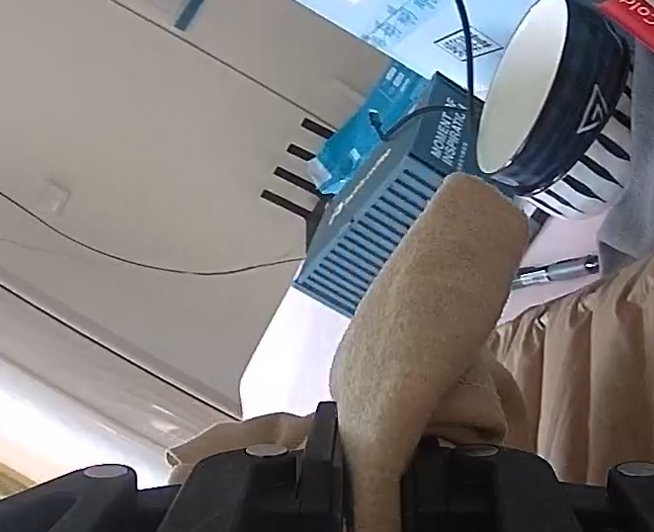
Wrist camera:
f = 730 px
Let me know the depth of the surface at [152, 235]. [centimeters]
Estimated at 216.0 cm.
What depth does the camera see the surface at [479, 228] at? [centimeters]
Somewhere near 12.2 cm.
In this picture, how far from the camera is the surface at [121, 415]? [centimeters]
About 172.9 cm.
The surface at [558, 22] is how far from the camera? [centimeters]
About 36.9 cm.
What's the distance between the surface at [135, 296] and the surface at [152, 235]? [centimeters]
Approximately 18.7 cm.
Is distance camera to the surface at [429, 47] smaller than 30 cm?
No.
